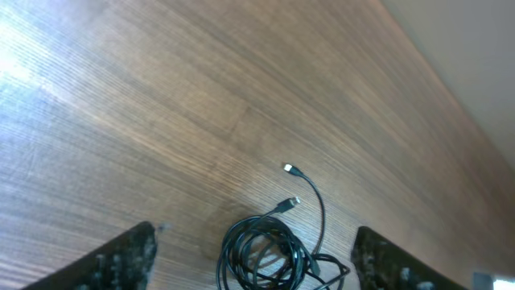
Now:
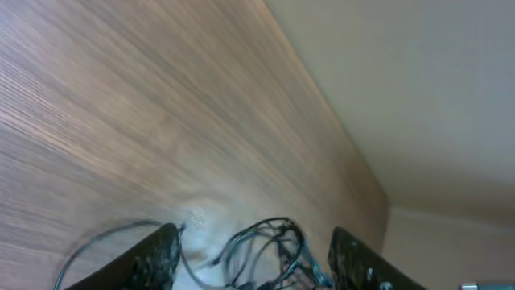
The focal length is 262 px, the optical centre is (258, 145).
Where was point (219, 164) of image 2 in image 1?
[309, 158]
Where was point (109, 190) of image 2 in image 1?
[196, 191]
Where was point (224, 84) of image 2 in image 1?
[308, 65]
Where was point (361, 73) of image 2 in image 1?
[493, 25]
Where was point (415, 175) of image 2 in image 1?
out of view
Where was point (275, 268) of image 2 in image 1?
hidden
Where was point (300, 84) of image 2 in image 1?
[400, 55]
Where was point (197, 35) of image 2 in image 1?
[274, 12]
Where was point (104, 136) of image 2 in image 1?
[186, 135]
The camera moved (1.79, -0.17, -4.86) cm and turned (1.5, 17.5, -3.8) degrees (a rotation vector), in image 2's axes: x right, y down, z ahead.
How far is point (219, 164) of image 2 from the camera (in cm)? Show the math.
Same point in image 1: (309, 158)
Lens distortion: small
Corrected for the turn = (309, 158) rotated by (-1.5, -17.5, 3.8) degrees = (227, 165)
Disparity in x = 227 - 219 = 8 px, too small to triangulate
Depth: about 39.6 cm
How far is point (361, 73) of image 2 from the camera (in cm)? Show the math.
Same point in image 1: (493, 25)
Lens distortion: small
Corrected for the turn = (493, 25) rotated by (-1.5, -17.5, 3.8) degrees = (381, 65)
Disparity in x = 381 - 361 = 20 px
Pixels from centre = 381 - 258 = 123 px
Depth = (focal length * move right - pixels from centre * move ahead) / disparity = (262 * 1.79 - 123 * (-4.86)) / 20 = (468.98 - (-597.78)) / 20 = 1066.76 / 20 = 53.3 cm
